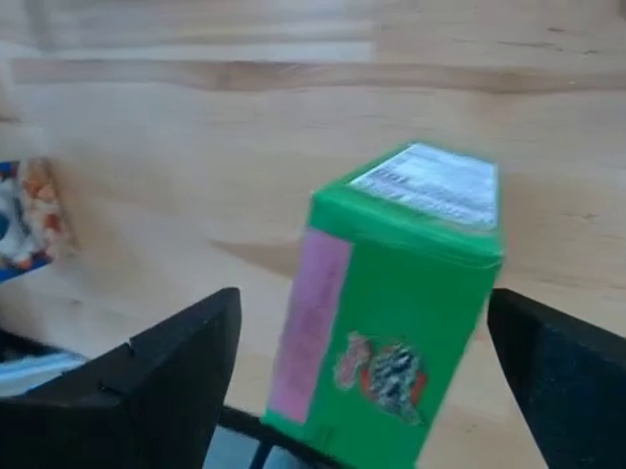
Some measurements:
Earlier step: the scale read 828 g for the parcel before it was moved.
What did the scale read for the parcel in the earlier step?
The scale read 828 g.
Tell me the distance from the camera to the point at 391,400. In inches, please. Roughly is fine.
4
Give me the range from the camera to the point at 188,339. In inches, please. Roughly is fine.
3
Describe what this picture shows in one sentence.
A green box with a pink strip down one side sits on a light wooden surface between two dark gripper fingers, with part of a colorful item visible at the left edge.
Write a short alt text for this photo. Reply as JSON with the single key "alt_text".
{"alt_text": "Wrist camera view of a gripper's dark fingers on either side of a green box on a wooden surface"}
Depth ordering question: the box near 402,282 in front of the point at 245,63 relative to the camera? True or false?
true
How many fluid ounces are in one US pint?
There are 16 US fluid ounces in one US pint.
